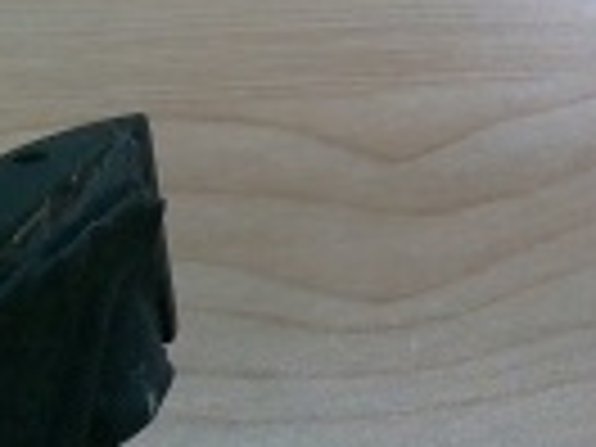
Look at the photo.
1. What's the distance from my viewpoint to point (42, 377) (centimeters)?
around 7.7 centimeters
2. camera to point (200, 164) distance pls
[centimeters]
around 15.7 centimeters
3. Which is farther away in this picture, point (453, 340) or point (584, 60)?
point (584, 60)
4. Tell me how far into the scene point (250, 390) sits, measured from the camera. [centimeters]
around 13.3 centimeters
5. So how far away from us is point (440, 413) in this picture (centimeters)?
around 12.7 centimeters
6. How far does point (562, 151) lie from the point of view of this shot (centimeters)?
around 14.9 centimeters
7. Point (562, 151) and point (200, 164): distance (centimeters)?
around 5.5 centimeters
8. How long would a straight line from point (250, 390) to point (440, 413) be (centimeters)?
around 2.4 centimeters
